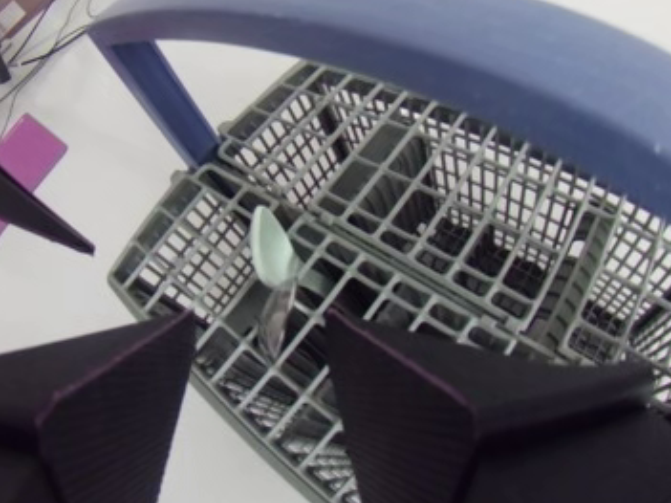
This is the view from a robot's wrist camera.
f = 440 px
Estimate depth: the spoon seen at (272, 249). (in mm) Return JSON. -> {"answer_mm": 132}
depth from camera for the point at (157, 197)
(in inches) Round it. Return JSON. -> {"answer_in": 14}
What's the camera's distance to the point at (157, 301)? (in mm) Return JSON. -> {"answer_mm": 163}
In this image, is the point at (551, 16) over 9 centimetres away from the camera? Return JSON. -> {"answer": false}
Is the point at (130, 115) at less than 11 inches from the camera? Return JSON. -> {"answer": false}
